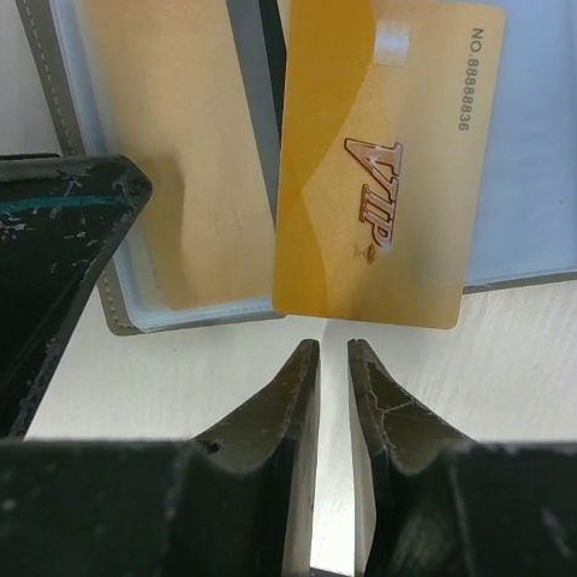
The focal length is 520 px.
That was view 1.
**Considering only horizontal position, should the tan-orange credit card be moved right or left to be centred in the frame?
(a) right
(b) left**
(b)

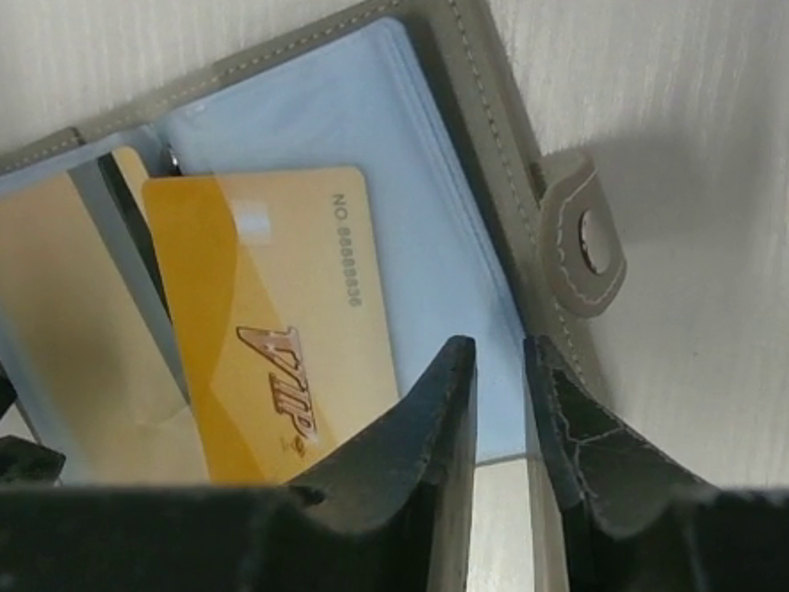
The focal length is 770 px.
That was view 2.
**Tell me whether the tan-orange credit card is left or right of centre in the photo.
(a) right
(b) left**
(b)

